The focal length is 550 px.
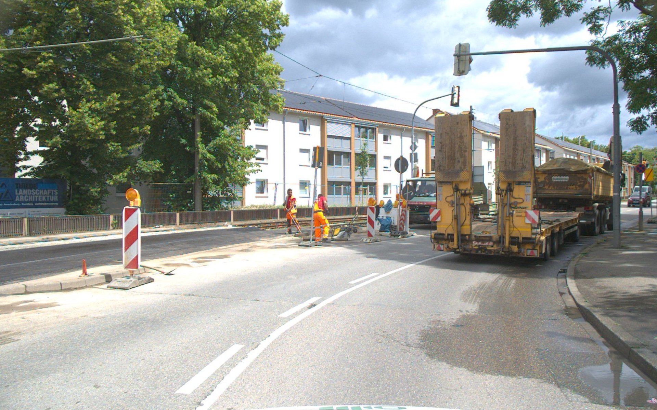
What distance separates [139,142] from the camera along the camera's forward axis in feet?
103

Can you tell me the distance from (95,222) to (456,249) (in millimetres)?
14782

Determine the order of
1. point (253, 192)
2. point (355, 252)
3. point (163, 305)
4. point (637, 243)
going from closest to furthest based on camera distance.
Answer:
point (163, 305), point (355, 252), point (637, 243), point (253, 192)

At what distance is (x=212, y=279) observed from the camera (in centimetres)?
1021

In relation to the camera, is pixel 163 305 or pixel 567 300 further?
pixel 567 300

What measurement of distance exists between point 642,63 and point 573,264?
10160 millimetres

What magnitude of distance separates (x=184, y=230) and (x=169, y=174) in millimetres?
7929

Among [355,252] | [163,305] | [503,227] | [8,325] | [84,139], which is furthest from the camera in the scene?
[84,139]

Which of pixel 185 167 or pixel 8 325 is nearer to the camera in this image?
pixel 8 325

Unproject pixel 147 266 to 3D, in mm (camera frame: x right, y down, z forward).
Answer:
(-3682, 1228, 10937)

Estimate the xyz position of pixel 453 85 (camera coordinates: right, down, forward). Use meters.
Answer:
(6.19, -5.74, 28.63)

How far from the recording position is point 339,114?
168 feet

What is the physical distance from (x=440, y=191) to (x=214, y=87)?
19690 millimetres

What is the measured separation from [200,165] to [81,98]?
26.9ft

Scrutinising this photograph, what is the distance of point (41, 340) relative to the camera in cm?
581

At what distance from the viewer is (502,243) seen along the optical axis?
41.2ft

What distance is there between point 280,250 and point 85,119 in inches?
465

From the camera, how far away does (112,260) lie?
12882 mm

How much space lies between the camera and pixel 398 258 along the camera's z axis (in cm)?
1414

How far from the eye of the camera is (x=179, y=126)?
3075 centimetres

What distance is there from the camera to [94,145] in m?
23.5

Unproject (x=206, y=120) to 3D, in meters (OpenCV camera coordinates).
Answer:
(-7.07, -4.31, 30.67)
